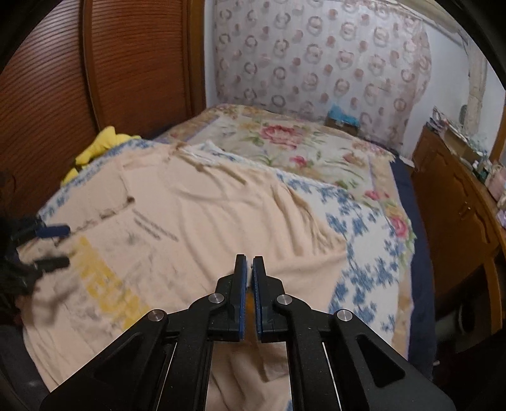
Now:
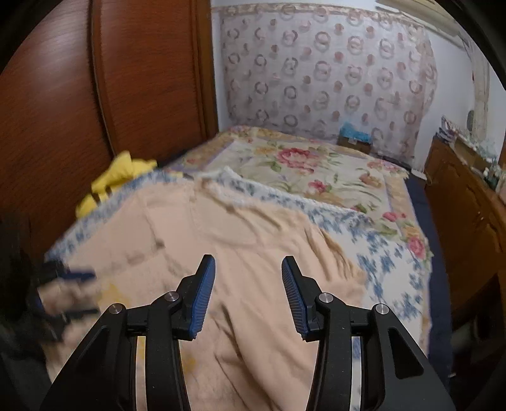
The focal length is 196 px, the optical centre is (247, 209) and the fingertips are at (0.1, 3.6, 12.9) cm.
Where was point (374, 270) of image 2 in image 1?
[344, 231]
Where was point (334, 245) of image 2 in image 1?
[300, 202]
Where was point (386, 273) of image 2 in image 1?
[358, 235]
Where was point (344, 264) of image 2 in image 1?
[311, 221]
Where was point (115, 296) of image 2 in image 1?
[86, 249]
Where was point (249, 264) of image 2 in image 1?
[211, 215]
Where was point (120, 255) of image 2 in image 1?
[93, 212]
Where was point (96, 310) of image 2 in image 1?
[68, 263]
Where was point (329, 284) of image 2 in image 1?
[292, 238]
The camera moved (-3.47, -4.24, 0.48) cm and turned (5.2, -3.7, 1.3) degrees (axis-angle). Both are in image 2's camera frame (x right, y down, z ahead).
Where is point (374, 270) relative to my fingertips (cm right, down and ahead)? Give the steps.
Same point in image 1: (344, 231)
Lens distortion: too large to triangulate
Estimated depth ≈ 24.2 cm
Right of the camera ≈ 19.3 cm
Down from the camera ≈ 9.2 cm
From the fingertips = (right, down, depth) - fingertips = (19.3, 9.2, 24.2) - (0.1, 3.6, 12.9) = (19.2, 5.6, 11.3) cm
Between the fingers? no
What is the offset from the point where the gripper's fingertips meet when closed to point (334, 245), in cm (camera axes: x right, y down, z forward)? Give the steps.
Same point in image 1: (300, 202)
Lens distortion: too large to triangulate
Estimated depth ≈ 27.1 cm
Right of the camera ≈ 13.0 cm
Down from the camera ≈ 5.4 cm
From the fingertips = (right, down, depth) - fingertips = (13.0, 5.4, 27.1) - (0.1, 3.6, 12.9) = (12.9, 1.8, 14.2) cm
Between the fingers? no
